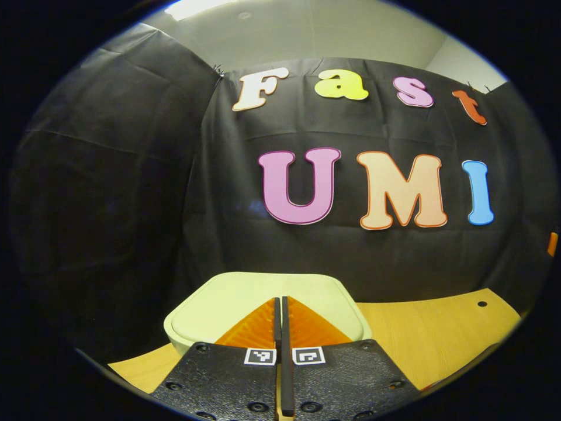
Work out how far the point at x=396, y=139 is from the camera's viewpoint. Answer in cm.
I'd estimate 54.5 cm.
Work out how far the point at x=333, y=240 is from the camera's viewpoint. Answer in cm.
I'd estimate 62.0 cm.
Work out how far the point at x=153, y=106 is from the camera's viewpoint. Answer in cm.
I'd estimate 44.7 cm.
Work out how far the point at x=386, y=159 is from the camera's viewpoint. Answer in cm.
I'd estimate 55.7 cm.
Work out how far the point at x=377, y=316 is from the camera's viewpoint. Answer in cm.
I'd estimate 46.9 cm.
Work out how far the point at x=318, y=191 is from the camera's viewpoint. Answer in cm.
I'd estimate 63.1 cm.
